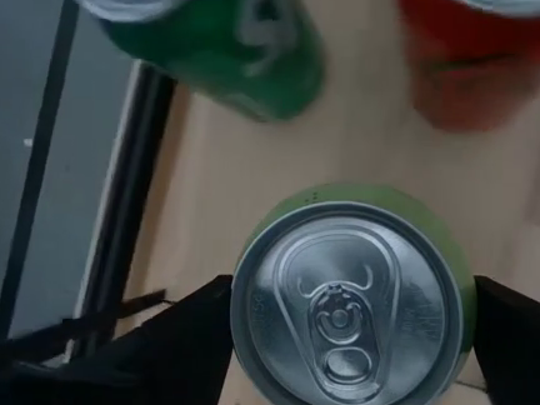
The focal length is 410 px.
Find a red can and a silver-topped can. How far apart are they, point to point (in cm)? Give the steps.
Red can: at (485, 44), depth ~ 10.8 cm
Silver-topped can: at (355, 294), depth ~ 9.1 cm
Difference in the image plane ~ 7.4 cm
Depth difference = 10.8 - 9.1 = 1.7 cm
Distance = sqrt(difference in the image plane**2 + depth difference**2) = sqrt(7.4**2 + 1.7**2) = 7.6 cm
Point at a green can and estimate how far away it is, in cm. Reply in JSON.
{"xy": [235, 46], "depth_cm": 13.9}
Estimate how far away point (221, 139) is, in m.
0.241
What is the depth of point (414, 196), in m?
0.215
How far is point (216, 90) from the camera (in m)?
0.164
